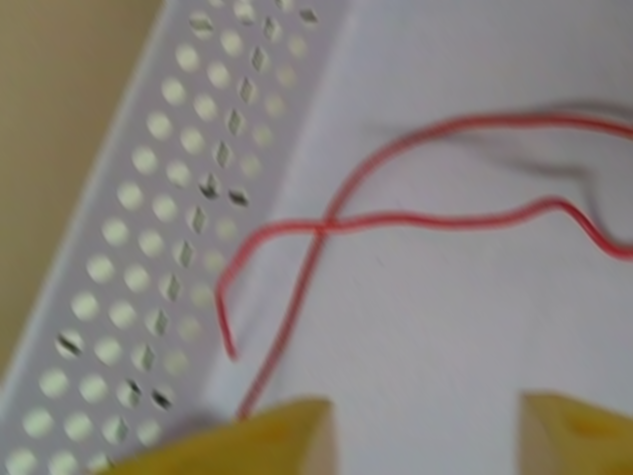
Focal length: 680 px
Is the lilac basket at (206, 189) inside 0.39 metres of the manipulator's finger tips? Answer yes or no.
yes
